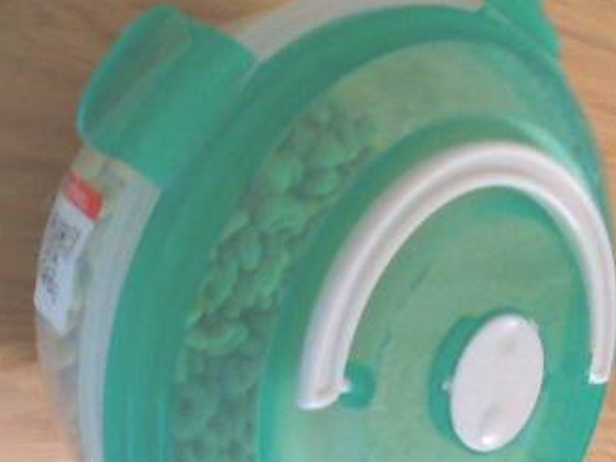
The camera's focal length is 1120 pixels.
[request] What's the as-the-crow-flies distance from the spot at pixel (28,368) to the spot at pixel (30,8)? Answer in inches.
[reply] 3.8 inches
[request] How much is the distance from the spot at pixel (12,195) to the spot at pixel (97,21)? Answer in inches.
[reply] 2.0 inches
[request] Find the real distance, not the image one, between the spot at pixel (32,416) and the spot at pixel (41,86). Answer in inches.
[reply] 3.6 inches
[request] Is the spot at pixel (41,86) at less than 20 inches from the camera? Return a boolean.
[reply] true
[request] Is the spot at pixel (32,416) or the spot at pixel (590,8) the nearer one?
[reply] the spot at pixel (32,416)
